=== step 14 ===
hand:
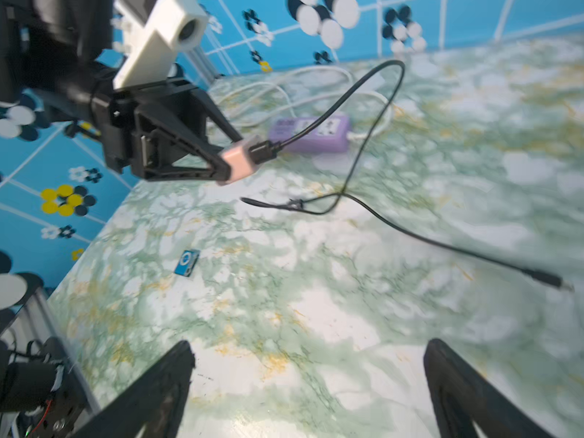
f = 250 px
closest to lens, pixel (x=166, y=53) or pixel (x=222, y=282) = Pixel (x=166, y=53)
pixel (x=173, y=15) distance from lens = 17.6 centimetres
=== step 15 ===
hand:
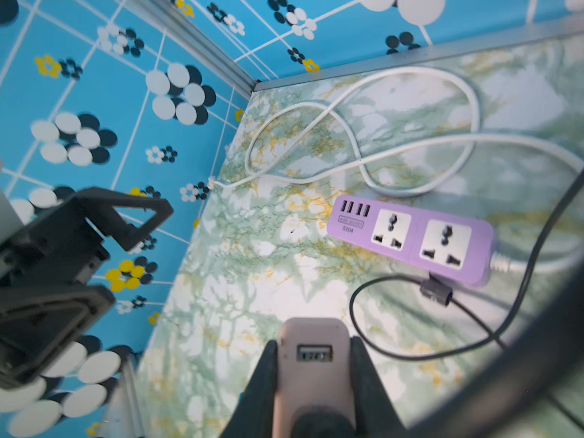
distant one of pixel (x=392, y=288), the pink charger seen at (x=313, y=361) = Pixel (x=392, y=288)
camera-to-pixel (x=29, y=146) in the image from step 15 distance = 45.8 centimetres
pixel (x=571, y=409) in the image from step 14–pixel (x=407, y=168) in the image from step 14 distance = 26.3 centimetres
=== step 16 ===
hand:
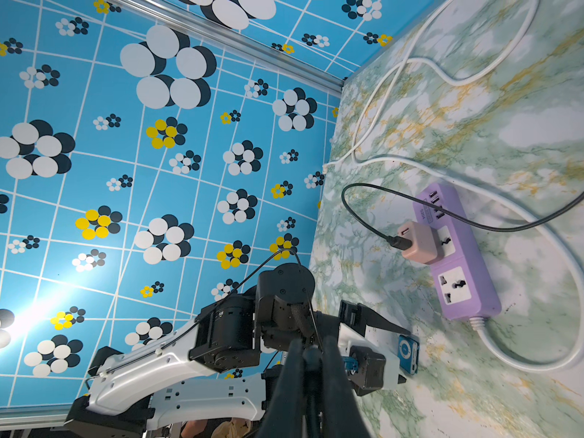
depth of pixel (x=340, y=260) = 55.2 centimetres
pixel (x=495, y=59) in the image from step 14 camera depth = 36.7 centimetres
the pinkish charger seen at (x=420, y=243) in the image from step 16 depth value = 28.0 centimetres
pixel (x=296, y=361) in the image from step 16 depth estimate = 8.0 centimetres
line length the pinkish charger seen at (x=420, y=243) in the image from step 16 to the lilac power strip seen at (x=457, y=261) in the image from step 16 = 4.3 centimetres
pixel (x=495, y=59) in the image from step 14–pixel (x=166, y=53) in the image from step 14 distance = 46.6 centimetres
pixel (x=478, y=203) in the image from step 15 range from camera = 22.1 centimetres
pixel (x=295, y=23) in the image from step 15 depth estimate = 40.4 centimetres
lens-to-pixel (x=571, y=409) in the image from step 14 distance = 17.8 centimetres
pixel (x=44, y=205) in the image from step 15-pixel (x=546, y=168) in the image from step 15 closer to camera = Pixel (x=546, y=168) in the image from step 15
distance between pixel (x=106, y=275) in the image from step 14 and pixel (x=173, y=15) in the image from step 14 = 51.5 centimetres
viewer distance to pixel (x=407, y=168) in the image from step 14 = 34.0 centimetres
